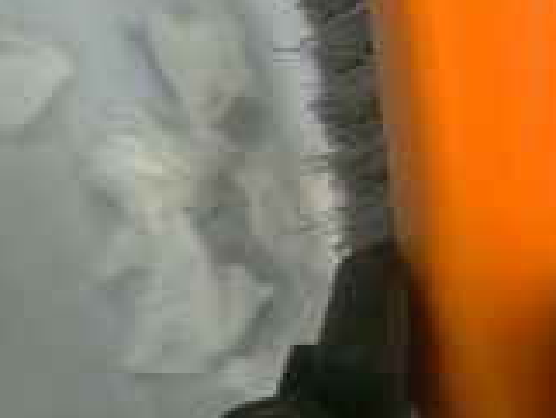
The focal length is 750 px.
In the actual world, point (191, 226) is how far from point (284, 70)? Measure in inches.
around 2.1 in
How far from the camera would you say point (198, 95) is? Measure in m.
around 0.230 m
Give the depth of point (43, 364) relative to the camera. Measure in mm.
around 213 mm
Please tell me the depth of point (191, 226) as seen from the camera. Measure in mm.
around 219 mm
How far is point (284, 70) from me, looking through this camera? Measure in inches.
around 9.1 in
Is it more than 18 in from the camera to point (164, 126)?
no
